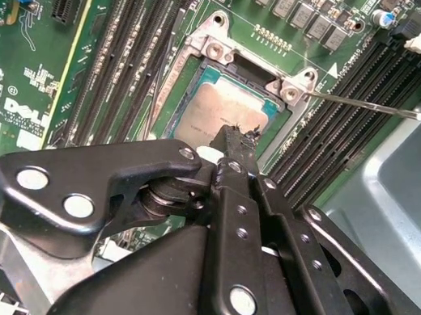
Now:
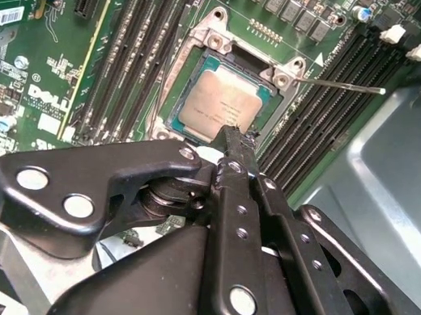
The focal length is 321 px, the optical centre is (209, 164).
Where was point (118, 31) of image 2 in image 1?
[104, 39]
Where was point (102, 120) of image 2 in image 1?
[88, 137]
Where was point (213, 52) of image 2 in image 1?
[212, 62]
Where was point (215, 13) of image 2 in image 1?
[215, 18]
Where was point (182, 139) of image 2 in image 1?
hidden
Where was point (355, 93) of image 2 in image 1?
[373, 108]
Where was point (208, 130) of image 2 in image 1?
hidden
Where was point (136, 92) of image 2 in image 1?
[125, 106]
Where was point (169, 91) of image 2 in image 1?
[163, 106]
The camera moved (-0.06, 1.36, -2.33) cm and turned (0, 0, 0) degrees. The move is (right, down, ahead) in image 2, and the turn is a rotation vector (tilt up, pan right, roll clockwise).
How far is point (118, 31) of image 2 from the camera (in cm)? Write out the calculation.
Match in image 1: (104, 39)
Lens distortion: small
Without the rotation = (104, 39) rotated by (0, 0, 0) degrees = (104, 39)
Disparity in x = 104 - 118 = -14 px
Pixels from centre = 104 - 209 = -105 px
Depth = (focal length × move right - pixels from centre × move ahead) / disparity = (321 × (-0.06) - (-105) × (-2.33)) / (-14) = (-19.26 - 244.65) / (-14) = -263.91 / (-14) = 18.9 cm
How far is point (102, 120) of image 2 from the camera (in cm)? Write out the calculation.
Match in image 1: (88, 137)
Lens distortion: small
Without the rotation = (88, 137) rotated by (0, 0, 0) degrees = (88, 137)
Disparity in y = 137 - 120 = 17 px
Pixels from centre = 137 - 164 = -27 px
Depth = (focal length × move down - pixels from centre × move ahead) / disparity = (321 × 1.36 - (-27) × (-2.33)) / 17 = (436.56 - 62.91) / 17 = 373.65 / 17 = 22.0 cm
